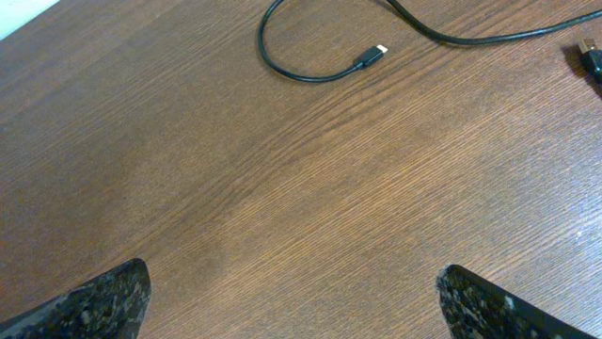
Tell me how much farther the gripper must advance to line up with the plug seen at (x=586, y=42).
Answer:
Estimated 216 mm.
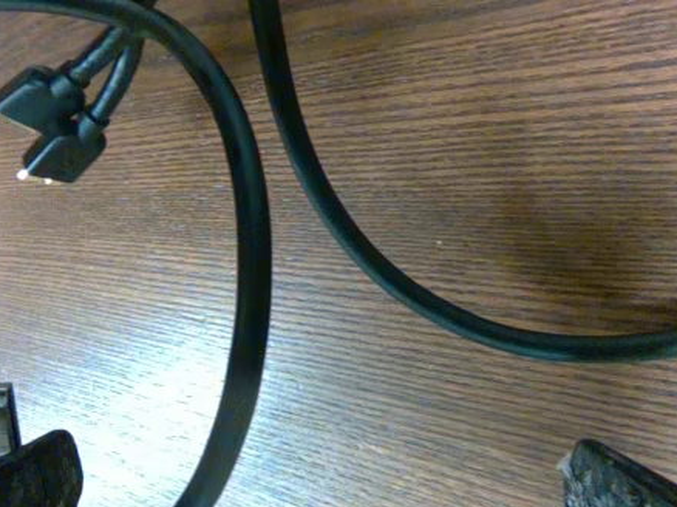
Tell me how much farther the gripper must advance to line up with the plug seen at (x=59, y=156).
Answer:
Estimated 78 mm.
